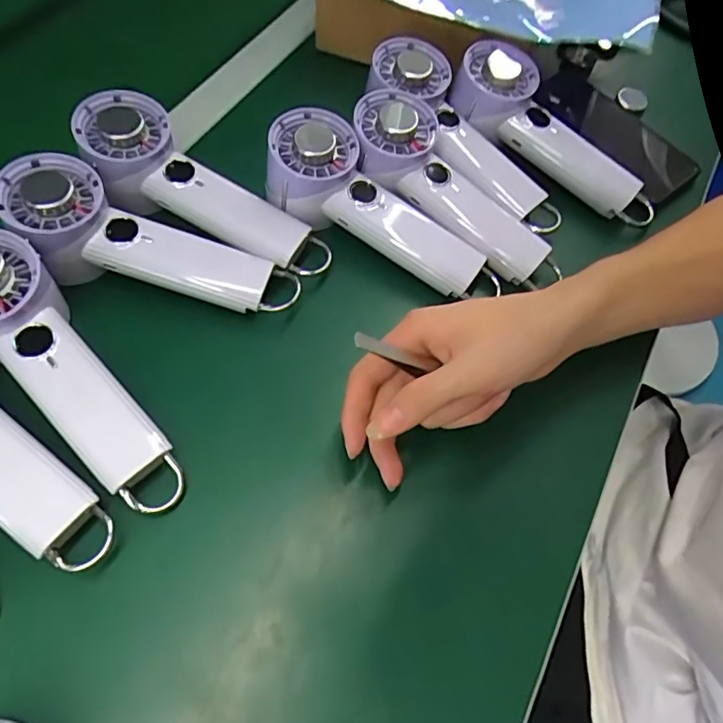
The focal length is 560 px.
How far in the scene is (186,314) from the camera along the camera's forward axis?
380 millimetres

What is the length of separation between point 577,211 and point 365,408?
26.1 cm

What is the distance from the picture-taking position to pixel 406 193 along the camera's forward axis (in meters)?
0.417

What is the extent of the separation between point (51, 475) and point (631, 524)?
397mm

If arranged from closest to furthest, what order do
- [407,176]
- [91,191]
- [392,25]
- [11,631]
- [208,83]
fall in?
[11,631] < [91,191] < [407,176] < [208,83] < [392,25]

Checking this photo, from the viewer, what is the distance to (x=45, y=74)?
1.574 ft

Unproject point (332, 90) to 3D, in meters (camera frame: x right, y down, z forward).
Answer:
(-0.033, -0.305, 0.627)

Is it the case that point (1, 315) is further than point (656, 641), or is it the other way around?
point (656, 641)

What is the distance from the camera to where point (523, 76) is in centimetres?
45.4

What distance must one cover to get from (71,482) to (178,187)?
209mm

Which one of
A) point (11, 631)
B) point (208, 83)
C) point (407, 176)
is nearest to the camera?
point (11, 631)

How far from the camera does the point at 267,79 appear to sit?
0.545 metres

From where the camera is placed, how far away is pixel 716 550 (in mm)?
325

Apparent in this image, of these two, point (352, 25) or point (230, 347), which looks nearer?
point (230, 347)

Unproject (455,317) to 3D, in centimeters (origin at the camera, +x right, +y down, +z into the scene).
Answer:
(5.2, -2.4, 30.8)

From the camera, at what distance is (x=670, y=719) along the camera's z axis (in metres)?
0.369

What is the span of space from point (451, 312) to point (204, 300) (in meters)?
0.173

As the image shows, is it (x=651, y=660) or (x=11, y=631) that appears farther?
(x=651, y=660)

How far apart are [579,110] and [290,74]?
312 millimetres

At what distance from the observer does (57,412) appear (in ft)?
1.045

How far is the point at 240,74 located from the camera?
0.535m

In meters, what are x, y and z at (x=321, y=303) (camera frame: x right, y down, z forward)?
(-0.029, -0.042, 0.404)

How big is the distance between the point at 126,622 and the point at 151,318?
0.188 meters
